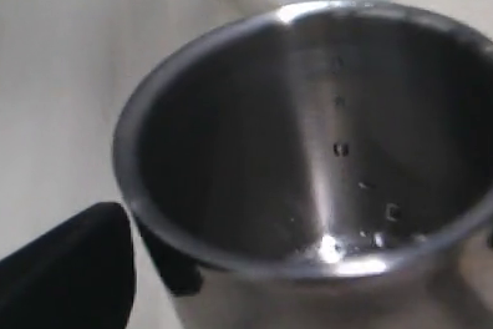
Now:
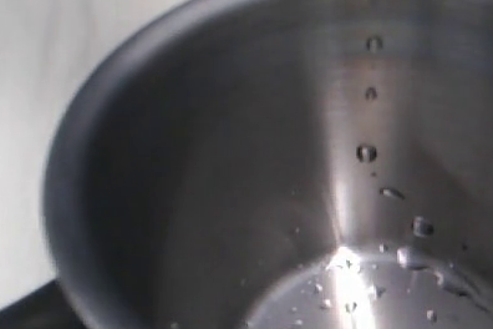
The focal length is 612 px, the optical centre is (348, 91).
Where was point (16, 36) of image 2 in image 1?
[36, 88]
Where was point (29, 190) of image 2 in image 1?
[58, 211]
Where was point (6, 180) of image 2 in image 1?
[38, 204]
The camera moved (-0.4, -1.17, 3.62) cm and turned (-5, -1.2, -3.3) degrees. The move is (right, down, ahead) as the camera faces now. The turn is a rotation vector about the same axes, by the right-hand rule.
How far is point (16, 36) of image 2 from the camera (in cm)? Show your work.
Same point in image 1: (36, 88)
Lens distortion: small
Without the rotation = (36, 88) rotated by (5, 1.2, 3.3) degrees = (53, 17)
Disparity in x = 53 − 16 = 37 px
Pixels from centre = 53 − 348 = -295 px
Depth = (focal length × move right − pixels from centre × move ahead) ÷ disparity = (612 × (-0.4) − (-295) × 3.62) ÷ 37 = (-244.8 − (-1067.9)) ÷ 37 = 823.1 ÷ 37 = 22.2 cm
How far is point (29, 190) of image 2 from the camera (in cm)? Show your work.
Same point in image 1: (58, 211)
Lens distortion: small
Without the rotation = (58, 211) rotated by (5, 1.2, 3.3) degrees = (72, 139)
Disparity in y = 139 − 190 = -51 px
Pixels from centre = 139 − 91 = 48 px
Depth = (focal length × move down − pixels from centre × move ahead) ÷ disparity = (612 × (-1.17) − 48 × 3.62) ÷ (-51) = (-716.04 − 173.76) ÷ (-51) = -889.8 ÷ (-51) = 17.4 cm
